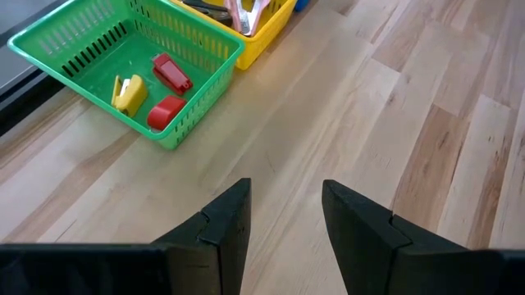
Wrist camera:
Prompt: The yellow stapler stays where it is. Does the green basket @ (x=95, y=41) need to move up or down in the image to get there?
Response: down

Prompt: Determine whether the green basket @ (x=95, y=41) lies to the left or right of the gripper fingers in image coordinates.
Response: left

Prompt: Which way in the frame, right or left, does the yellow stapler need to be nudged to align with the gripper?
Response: right

